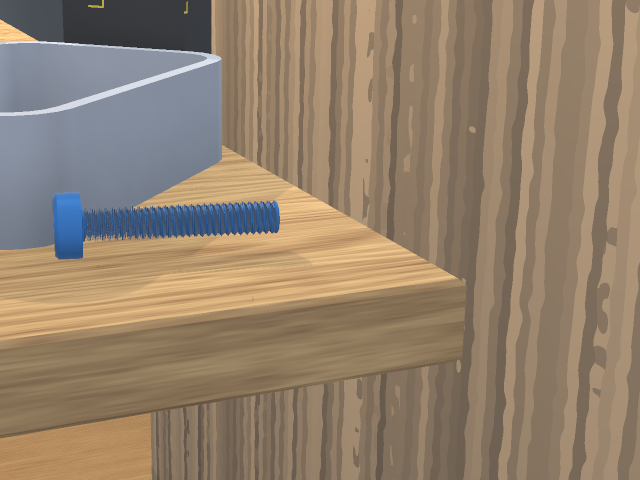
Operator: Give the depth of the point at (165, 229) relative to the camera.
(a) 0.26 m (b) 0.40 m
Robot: b
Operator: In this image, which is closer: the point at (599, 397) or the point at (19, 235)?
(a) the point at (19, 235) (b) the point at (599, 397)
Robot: a
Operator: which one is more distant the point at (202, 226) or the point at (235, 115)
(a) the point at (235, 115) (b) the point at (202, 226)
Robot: a
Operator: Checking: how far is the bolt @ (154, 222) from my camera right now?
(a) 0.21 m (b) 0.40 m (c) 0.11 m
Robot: b
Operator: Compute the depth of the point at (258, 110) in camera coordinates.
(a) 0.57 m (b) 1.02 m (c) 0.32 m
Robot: b
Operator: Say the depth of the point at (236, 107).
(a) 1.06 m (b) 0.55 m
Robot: a
